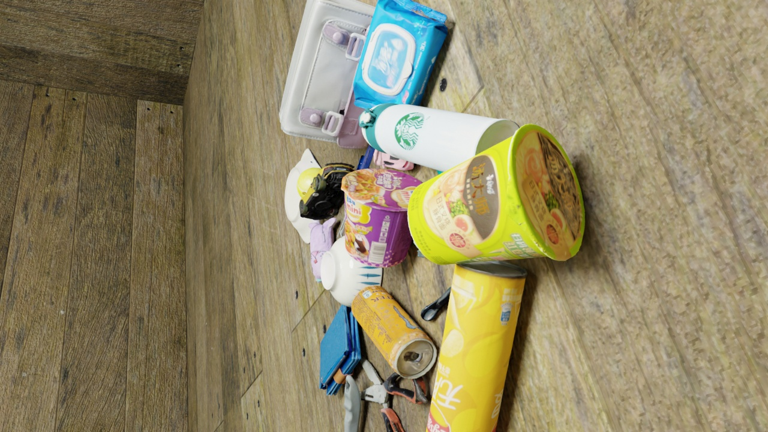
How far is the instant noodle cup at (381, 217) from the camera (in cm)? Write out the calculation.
Endpoints: (381, 168), (381, 267)
True size: about 12.8 cm
Size in pixels = 267 - 168 = 99 px
Focal length: about 550 px
Distance from the camera = focal length * true size / size in pixels = 550 * 12.8 / 99 = 71.1 cm
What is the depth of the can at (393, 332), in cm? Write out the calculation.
Endpoints: (362, 289), (426, 373)
True size: about 13.6 cm
Size in pixels = sqrt((426 - 362)^2 + (373 - 289)^2) = 106 px
Distance from the camera = focal length * true size / size in pixels = 550 * 13.6 / 106 = 70.6 cm
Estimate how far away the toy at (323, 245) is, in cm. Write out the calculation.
Endpoints: (331, 217), (318, 282)
True size: about 11.6 cm
Size in pixels = sqrt((331 - 318)^2 + (282 - 217)^2) = 66 px
Distance from the camera = focal length * true size / size in pixels = 550 * 11.6 / 66 = 96.7 cm
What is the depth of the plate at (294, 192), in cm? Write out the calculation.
Endpoints: (309, 149), (302, 240)
True size: about 18.6 cm
Size in pixels = sqrt((309 - 302)^2 + (240 - 149)^2) = 91 px
Distance from the camera = focal length * true size / size in pixels = 550 * 18.6 / 91 = 112.4 cm
